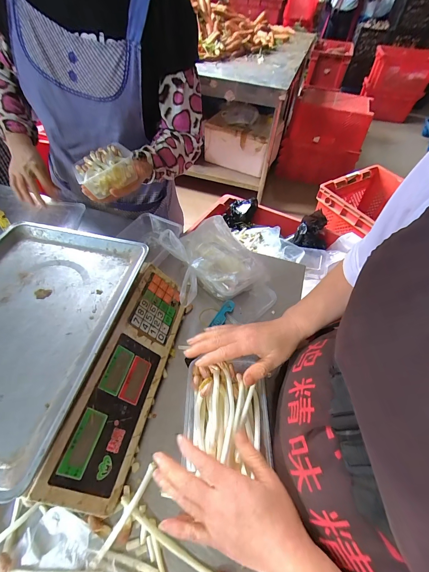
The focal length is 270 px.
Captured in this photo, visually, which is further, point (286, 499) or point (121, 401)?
point (121, 401)

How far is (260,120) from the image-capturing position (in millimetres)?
1954

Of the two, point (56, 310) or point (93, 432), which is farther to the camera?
point (56, 310)

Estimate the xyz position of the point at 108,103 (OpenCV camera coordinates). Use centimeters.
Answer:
(-24.0, -41.3, 60.4)

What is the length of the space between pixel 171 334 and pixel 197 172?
1867mm

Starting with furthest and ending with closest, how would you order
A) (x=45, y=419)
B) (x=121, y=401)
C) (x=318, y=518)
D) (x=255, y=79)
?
(x=255, y=79), (x=121, y=401), (x=45, y=419), (x=318, y=518)

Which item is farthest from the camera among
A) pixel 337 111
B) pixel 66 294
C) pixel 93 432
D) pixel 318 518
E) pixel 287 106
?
pixel 287 106

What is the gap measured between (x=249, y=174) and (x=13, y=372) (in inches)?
79.89

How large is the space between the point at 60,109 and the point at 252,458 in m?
0.764

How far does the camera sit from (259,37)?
5.990ft

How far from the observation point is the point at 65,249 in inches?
17.98

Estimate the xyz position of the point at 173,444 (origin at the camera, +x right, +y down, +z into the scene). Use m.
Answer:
(-0.058, 0.224, 0.377)

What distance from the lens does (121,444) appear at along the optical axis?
0.343m

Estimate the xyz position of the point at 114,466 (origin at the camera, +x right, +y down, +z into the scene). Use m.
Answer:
(-0.123, 0.223, 0.330)

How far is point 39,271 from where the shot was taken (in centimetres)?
42.1

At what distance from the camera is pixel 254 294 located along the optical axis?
0.553 m

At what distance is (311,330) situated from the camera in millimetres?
379

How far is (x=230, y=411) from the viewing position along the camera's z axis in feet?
1.200

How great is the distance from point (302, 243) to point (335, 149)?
61.89 inches

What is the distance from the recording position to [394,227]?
31.0 centimetres

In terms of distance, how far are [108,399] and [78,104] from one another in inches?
24.89

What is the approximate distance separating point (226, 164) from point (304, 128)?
2.197 feet

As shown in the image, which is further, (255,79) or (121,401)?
(255,79)
